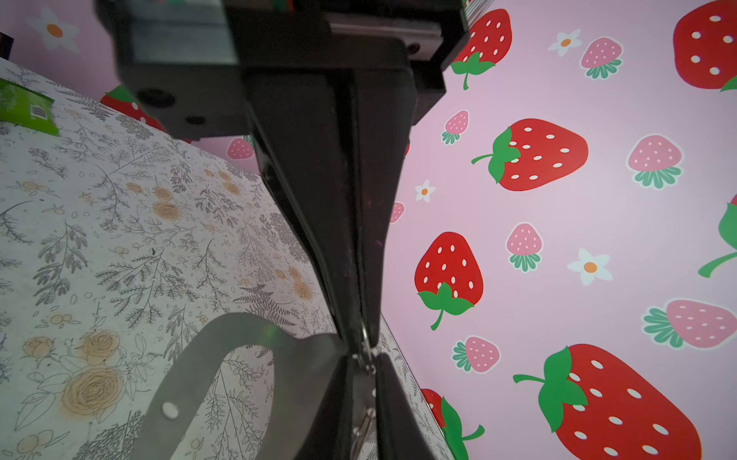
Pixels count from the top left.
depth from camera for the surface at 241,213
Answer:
Roughly 55.2 centimetres.
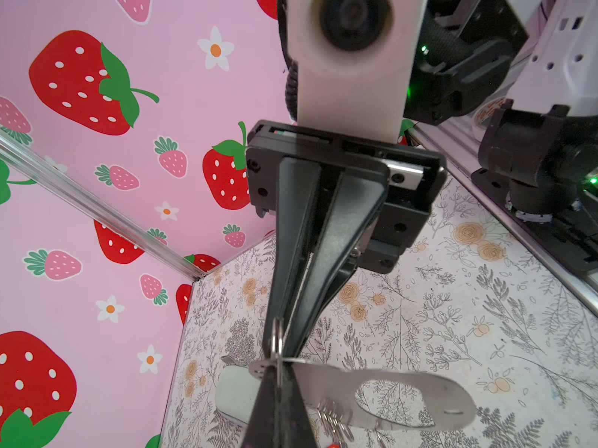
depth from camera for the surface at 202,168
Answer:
Roughly 60.2 centimetres.
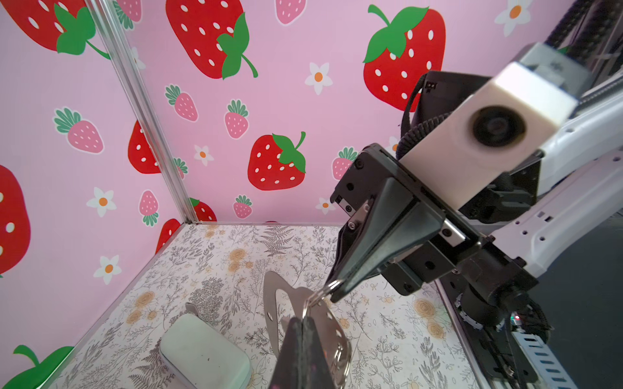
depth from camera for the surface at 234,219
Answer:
Roughly 77.3 centimetres.
